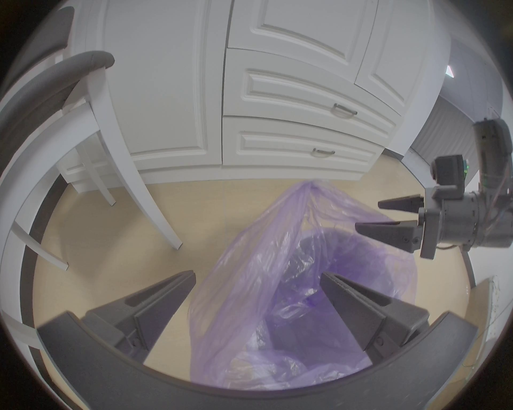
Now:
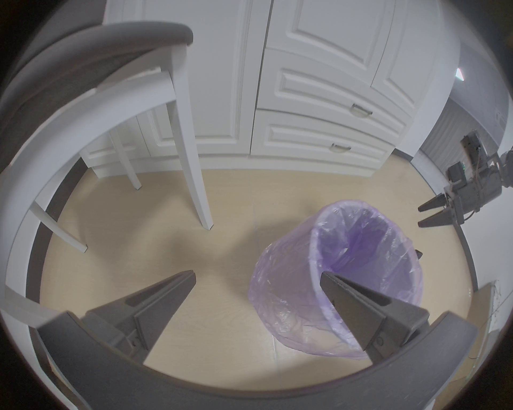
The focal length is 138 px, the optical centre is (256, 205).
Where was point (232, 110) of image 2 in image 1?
[197, 119]
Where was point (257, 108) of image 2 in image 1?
[224, 115]
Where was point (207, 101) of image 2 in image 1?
[170, 112]
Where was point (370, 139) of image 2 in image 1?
[356, 141]
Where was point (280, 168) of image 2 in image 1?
[257, 177]
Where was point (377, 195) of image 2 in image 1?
[365, 200]
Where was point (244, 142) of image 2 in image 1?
[214, 153]
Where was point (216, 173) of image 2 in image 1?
[189, 186]
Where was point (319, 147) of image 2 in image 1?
[299, 153]
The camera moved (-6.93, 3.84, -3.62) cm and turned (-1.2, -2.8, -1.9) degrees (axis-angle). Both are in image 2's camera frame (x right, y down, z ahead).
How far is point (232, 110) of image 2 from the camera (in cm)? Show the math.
Match in image 1: (197, 119)
Lens distortion: too large to triangulate
Estimated depth ≈ 38.1 cm
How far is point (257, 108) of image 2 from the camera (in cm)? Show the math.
Match in image 1: (224, 115)
Lens distortion: too large to triangulate
Estimated depth ≈ 38.5 cm
